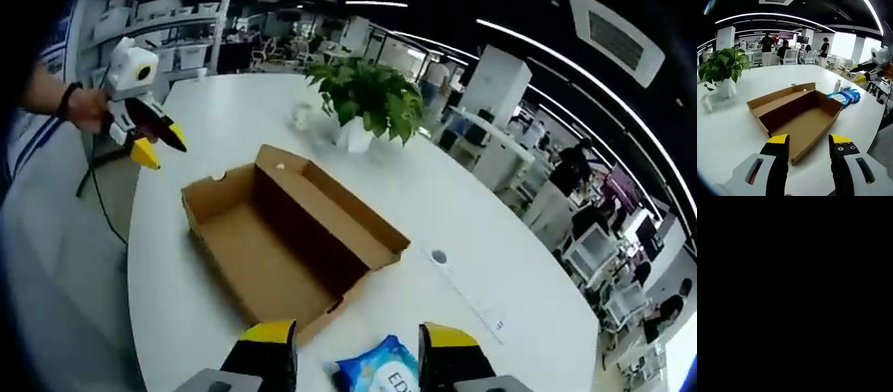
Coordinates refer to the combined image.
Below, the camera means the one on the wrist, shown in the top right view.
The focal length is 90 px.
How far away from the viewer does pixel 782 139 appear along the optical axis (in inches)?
3.86

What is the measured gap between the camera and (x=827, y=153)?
0.231m

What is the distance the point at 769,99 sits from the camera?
0.422 meters

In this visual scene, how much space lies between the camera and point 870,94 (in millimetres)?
638

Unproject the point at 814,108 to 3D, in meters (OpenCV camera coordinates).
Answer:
(0.094, 0.052, 0.420)

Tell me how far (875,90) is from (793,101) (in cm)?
230.2

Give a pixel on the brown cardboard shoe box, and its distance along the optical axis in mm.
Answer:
(798, 118), 361 mm

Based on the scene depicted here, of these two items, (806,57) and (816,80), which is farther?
(806,57)

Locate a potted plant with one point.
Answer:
(723, 69)

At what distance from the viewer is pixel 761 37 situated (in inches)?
199.58

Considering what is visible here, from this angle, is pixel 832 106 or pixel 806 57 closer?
pixel 832 106

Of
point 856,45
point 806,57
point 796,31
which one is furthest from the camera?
point 796,31

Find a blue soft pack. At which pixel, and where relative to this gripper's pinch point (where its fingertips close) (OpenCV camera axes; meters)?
(843, 96), offset (0.287, -0.056, 0.360)

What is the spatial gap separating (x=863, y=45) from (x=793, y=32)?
12.804ft

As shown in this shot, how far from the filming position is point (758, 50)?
8.332ft

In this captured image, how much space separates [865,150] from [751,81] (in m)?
0.837

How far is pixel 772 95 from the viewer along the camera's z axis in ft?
1.410

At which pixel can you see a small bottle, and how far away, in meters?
(837, 85), 0.516 meters

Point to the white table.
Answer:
(725,135)

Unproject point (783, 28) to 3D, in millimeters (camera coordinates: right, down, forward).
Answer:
(-1182, -5440, 5221)

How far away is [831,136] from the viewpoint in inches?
3.85

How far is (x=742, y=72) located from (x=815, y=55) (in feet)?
10.003
